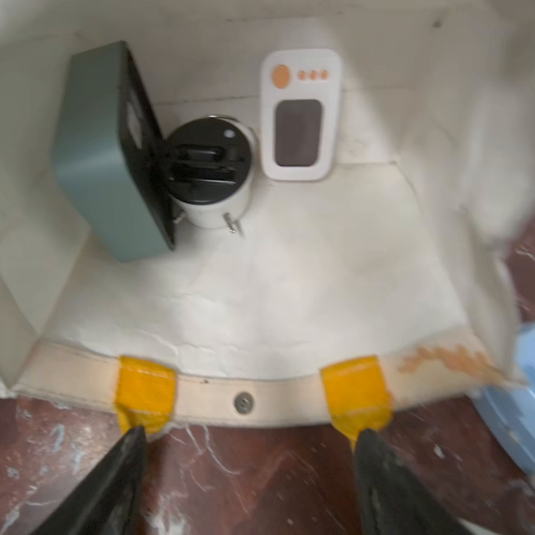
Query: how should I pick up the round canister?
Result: Grip gently around its sides, keep it upright
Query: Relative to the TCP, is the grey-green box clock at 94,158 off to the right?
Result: No
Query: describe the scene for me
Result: An open off-white fabric bag or bin lies on a reddish-brown marbled surface, with yellow tabs along its front edge. Inside, towards the back, are a grey-green boxy item, a white canister with a black lid, and a white handheld device with orange buttons. Two dark gripper fingers show at the bottom of the frame.
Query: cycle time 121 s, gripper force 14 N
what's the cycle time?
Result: The cycle time is 121 s.
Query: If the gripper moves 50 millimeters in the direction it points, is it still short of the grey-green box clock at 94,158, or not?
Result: Yes
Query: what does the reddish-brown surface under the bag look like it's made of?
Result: Polished stone or marble-look material
